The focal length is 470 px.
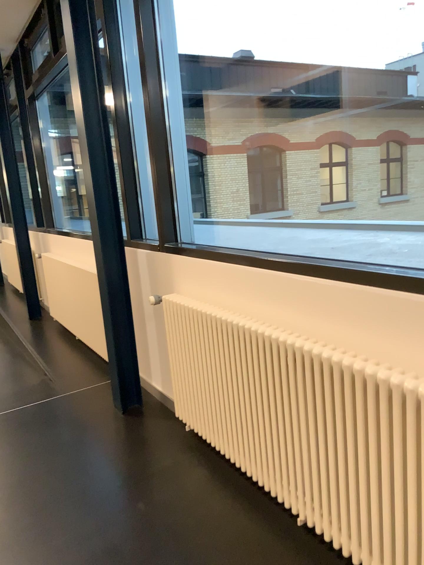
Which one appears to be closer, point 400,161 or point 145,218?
point 145,218

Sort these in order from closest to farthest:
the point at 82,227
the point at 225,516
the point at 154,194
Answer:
the point at 225,516 < the point at 154,194 < the point at 82,227

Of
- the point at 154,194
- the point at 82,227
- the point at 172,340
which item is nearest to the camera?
the point at 172,340

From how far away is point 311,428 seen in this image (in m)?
1.68

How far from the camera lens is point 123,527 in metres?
2.01

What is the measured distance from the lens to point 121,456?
255 centimetres

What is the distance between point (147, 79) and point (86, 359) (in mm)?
2518

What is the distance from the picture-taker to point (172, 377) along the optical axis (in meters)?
2.69

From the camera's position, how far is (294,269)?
5.93 ft

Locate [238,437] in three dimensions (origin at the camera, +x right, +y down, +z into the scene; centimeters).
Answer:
(13, 74, 216)

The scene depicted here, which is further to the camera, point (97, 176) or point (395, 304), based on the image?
point (97, 176)

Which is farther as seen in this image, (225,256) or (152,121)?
(152,121)

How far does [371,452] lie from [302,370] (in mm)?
347

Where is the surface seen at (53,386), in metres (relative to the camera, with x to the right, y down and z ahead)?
(-1.24, 0.86, 3.65)

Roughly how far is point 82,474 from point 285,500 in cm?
110

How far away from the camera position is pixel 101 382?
3660mm

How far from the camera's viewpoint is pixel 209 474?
2320mm

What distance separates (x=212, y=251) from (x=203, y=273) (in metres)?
0.14

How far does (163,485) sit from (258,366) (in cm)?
86

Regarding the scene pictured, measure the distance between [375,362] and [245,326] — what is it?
59 cm

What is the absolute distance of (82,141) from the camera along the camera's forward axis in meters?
2.84

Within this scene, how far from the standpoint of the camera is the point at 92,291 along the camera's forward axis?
153 inches

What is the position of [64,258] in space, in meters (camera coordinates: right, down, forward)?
(-1.36, -0.17, 4.33)
